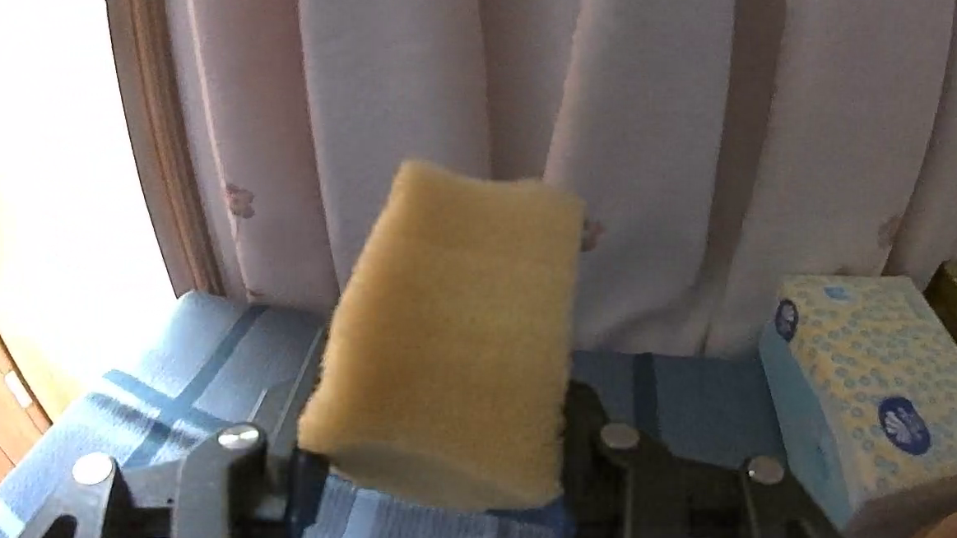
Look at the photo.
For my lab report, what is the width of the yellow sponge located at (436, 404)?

About 4.1 centimeters.

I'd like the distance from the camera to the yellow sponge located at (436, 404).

About 7.5 centimeters.

